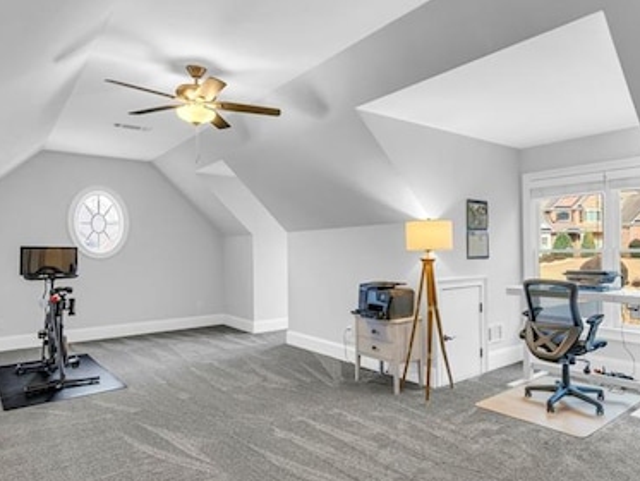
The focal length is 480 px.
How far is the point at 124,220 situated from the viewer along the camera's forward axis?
7.99m

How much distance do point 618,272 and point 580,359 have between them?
99cm

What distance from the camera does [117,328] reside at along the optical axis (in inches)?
307

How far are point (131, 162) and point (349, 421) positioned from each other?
6.01 metres

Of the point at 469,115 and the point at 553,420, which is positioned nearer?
the point at 553,420

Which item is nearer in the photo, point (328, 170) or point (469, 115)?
point (469, 115)

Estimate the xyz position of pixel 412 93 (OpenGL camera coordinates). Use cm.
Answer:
(73, 113, -363)

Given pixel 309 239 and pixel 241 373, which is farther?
pixel 309 239

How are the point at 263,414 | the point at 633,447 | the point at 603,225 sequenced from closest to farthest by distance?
the point at 633,447
the point at 263,414
the point at 603,225

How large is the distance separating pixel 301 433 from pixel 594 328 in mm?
2438

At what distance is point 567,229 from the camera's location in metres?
5.08

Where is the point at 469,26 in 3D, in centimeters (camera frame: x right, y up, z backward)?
(88, 124, -271)

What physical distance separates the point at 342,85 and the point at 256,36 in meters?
0.82

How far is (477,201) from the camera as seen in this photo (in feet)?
16.5

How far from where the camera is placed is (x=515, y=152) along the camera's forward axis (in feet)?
17.7

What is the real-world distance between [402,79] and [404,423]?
255 cm

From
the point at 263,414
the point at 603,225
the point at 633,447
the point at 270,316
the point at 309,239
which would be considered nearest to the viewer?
the point at 633,447

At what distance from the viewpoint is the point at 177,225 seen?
27.7 feet

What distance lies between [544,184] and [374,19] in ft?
10.6

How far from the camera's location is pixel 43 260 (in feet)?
18.5

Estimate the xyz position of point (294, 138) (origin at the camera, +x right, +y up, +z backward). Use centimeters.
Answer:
(-23, 104, -494)

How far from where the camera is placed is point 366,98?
3.83 meters

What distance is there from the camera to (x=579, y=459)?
9.35ft
